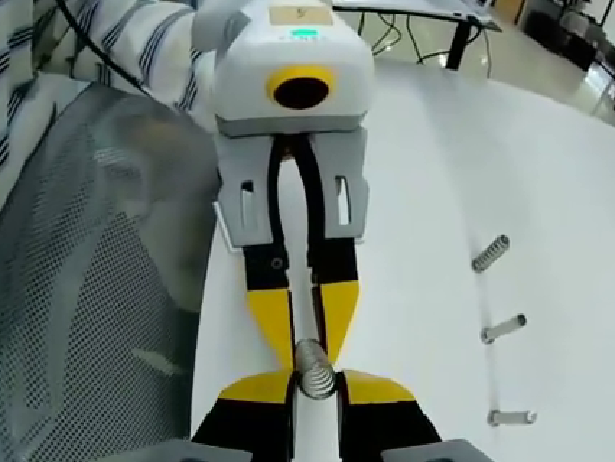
**Roughly how much farther back than pixel (126, 25) is pixel (555, 363)?**
Pixel (555, 363) is farther by 1.7 inches.

**Roughly how much farther back than pixel (100, 62) is pixel (425, 120)?**
Pixel (425, 120) is farther by 8.4 inches.

**Roughly how much farther back than pixel (81, 364) is pixel (215, 234)?**
Pixel (215, 234) is farther by 5.3 inches.

**Quick one: depth of pixel (553, 211)?**
Estimated at 13.0 inches.

